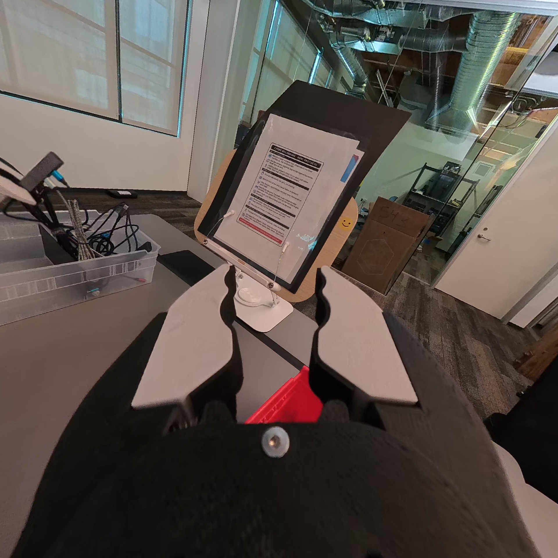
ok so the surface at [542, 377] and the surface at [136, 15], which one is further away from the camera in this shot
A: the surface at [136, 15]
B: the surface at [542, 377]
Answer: A
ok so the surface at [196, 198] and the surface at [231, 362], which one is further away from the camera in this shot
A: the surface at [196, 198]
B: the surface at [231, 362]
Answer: A
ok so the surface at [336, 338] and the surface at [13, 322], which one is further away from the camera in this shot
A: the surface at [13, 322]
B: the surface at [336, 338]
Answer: A
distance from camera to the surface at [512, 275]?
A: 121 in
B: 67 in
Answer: A
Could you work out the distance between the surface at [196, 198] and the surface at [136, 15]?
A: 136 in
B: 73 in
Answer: B
